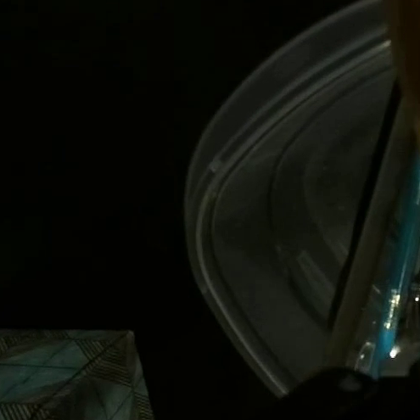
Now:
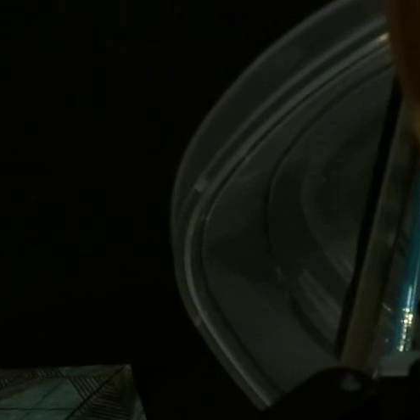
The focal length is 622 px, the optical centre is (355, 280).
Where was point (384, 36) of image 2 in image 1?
[387, 43]
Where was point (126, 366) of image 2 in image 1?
[129, 332]
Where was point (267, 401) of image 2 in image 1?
[265, 369]
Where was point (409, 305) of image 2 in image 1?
[397, 288]
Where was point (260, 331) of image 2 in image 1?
[259, 303]
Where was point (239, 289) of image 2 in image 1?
[242, 264]
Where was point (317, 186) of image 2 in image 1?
[319, 173]
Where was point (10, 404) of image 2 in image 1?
[20, 361]
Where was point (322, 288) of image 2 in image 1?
[318, 268]
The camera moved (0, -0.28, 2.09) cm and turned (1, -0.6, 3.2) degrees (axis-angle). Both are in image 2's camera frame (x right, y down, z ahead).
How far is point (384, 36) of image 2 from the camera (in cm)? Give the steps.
Same point in image 1: (387, 43)
Lens distortion: small
Without the rotation = (387, 43) rotated by (-1, 0.6, -3.2) degrees = (380, 54)
Shift in y = 54 - 36 = 18 px
Pixels from centre = 54 - 280 = -226 px
Depth = (focal length × move down - pixels from centre × move ahead) / shift = (622 × (-0.28) - (-226) × 2.09) / 18 = (-174.16 - (-472.34)) / 18 = 298.18 / 18 = 16.6 cm
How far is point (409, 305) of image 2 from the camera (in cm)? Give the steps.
Same point in image 1: (397, 288)
Lens distortion: small
Without the rotation = (397, 288) rotated by (-1, 0.6, -3.2) degrees = (404, 296)
Shift in y = 296 - 305 = -9 px, too small to triangulate
Depth by eye ≈ 22.4 cm
